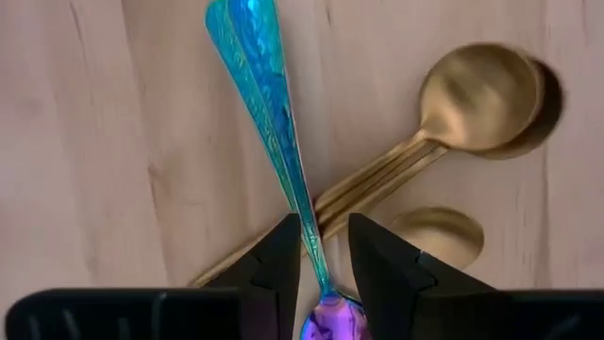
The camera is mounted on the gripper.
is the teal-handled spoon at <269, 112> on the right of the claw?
No

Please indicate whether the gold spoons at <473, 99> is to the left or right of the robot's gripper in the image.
Right

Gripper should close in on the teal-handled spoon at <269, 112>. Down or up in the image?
Up

